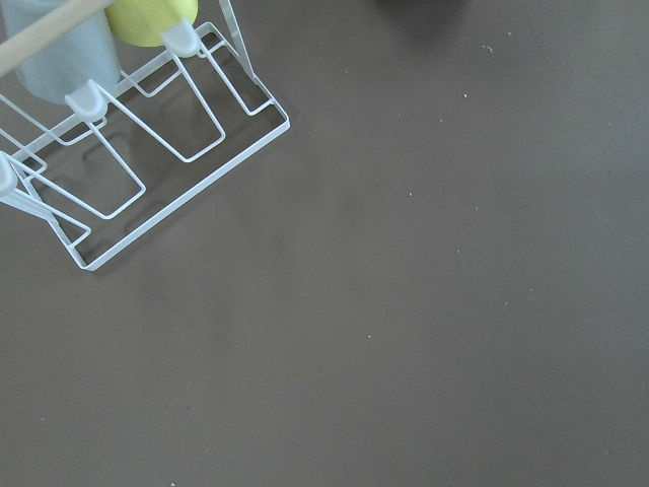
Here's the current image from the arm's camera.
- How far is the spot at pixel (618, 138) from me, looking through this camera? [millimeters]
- 435 millimeters from the camera.
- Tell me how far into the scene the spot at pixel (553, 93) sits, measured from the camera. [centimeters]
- It's about 44.4 centimeters away.
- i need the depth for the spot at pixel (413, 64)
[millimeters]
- Looks like 452 millimeters.
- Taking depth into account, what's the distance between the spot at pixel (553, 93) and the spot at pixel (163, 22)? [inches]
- About 13.7 inches, straight-line.
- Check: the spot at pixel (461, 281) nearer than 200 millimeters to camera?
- no
